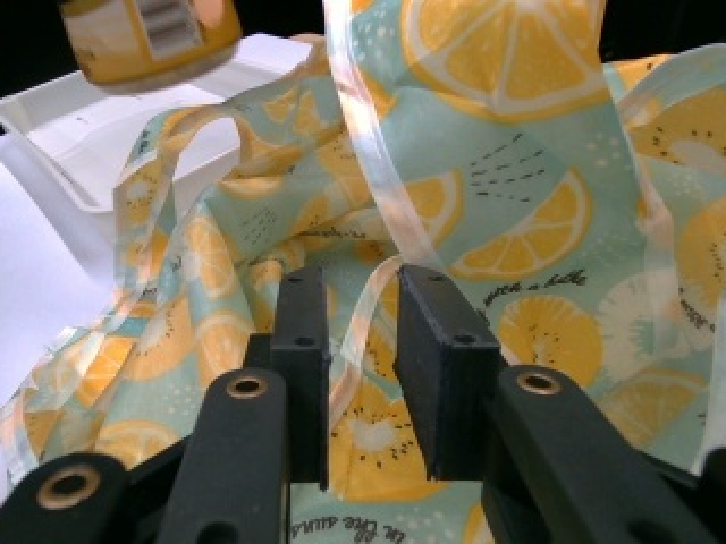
the ribbon handle at (355, 329) behind the spot at pixel (445, 60) (depth): 5.2 centimeters
depth gap the spot at pixel (311, 234) vs the spot at pixel (382, 132): 10.3 centimeters
the spot at pixel (672, 395) z distance from camera: 14.6 centimeters
distance camera to the spot at pixel (216, 128): 43.7 centimeters
